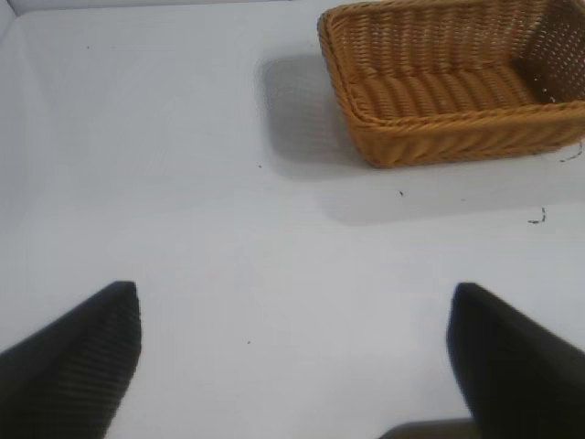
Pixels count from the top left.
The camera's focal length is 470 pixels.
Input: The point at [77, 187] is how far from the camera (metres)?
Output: 0.426 m.
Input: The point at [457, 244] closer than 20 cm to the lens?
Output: No.
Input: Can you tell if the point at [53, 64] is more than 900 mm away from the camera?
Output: No.
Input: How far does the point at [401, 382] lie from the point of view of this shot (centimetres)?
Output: 32.1 cm.
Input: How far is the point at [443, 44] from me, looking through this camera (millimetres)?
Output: 497 mm.
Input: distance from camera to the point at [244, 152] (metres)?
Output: 0.451 m.
